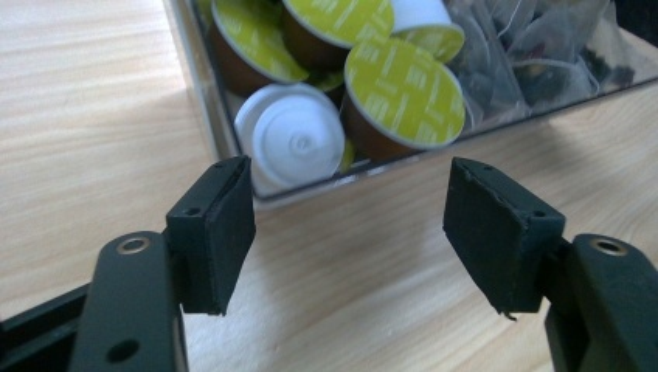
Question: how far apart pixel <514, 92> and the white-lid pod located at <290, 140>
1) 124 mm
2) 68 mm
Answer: 1

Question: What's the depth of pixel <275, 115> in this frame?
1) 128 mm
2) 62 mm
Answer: 1

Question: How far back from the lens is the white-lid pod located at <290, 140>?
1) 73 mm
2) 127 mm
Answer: 2

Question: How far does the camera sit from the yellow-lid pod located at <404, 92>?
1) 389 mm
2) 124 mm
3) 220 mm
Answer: 2

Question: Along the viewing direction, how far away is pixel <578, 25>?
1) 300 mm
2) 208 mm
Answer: 2

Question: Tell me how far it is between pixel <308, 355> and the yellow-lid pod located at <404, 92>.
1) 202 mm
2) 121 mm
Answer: 2

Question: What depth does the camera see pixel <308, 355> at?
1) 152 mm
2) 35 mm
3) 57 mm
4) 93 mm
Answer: 1

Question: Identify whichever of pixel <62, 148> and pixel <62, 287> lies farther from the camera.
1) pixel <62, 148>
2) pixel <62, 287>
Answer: 1

